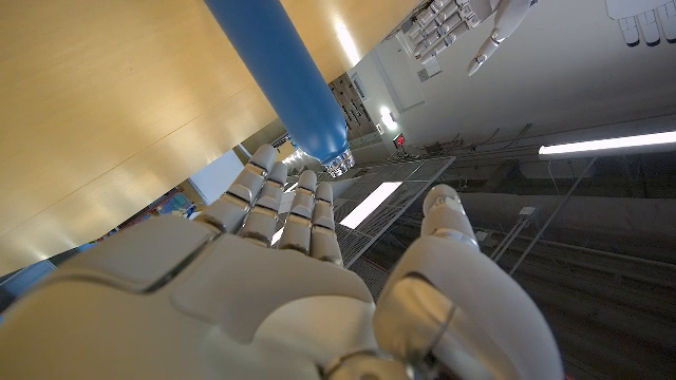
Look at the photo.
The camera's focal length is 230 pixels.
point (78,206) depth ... 21.9 in.
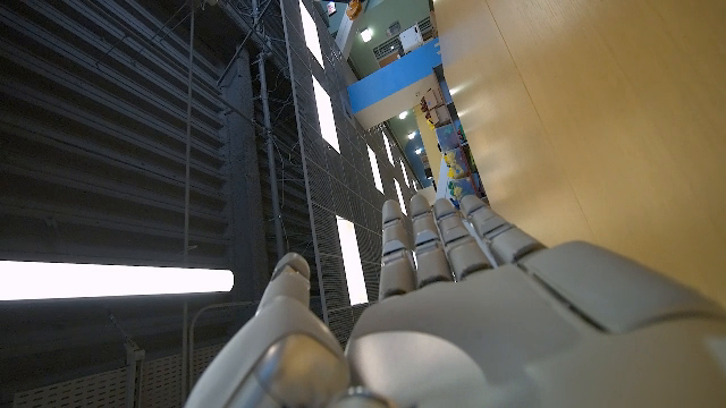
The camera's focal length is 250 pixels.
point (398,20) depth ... 256.3 in.
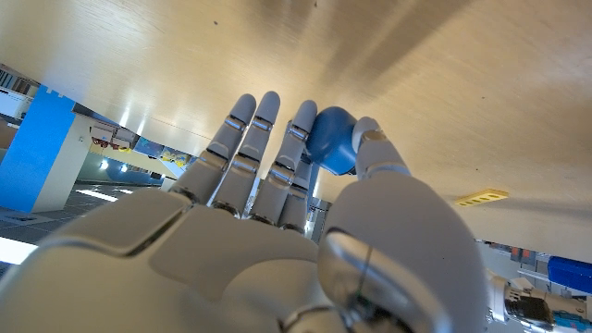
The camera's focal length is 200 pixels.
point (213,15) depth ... 6.4 in.
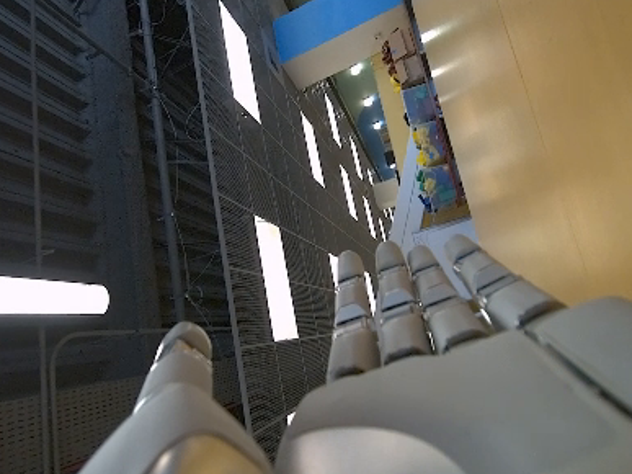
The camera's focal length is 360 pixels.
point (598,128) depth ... 13.0 in.
